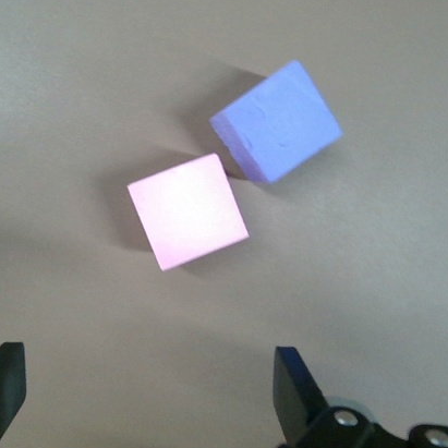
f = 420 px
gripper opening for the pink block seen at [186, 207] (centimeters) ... 6.0
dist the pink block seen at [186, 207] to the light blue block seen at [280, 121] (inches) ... 3.3
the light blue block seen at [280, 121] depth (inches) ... 10.8
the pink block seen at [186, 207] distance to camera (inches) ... 10.6
